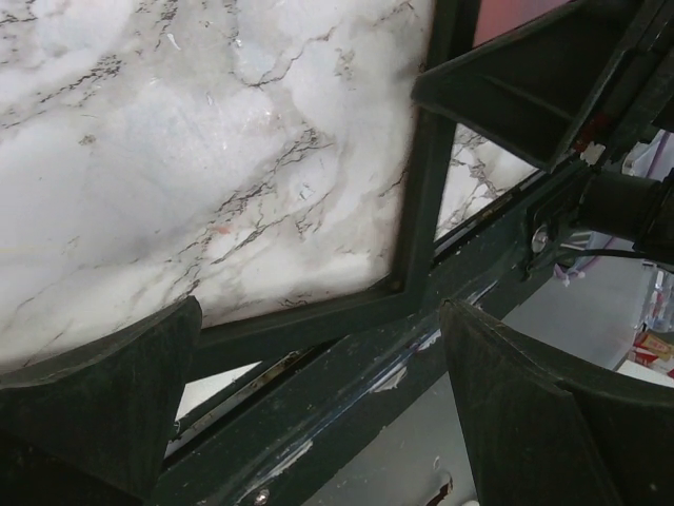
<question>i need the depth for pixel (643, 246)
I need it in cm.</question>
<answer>Roughly 37.6 cm.</answer>
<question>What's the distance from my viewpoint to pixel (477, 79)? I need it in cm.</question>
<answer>Roughly 19.4 cm.</answer>
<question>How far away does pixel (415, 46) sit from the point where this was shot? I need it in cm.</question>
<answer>Roughly 23.7 cm.</answer>
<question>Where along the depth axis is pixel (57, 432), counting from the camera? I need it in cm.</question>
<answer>Roughly 7.1 cm.</answer>
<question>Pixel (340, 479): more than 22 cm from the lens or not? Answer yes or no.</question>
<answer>Yes.</answer>
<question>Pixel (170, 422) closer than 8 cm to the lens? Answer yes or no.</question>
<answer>No.</answer>
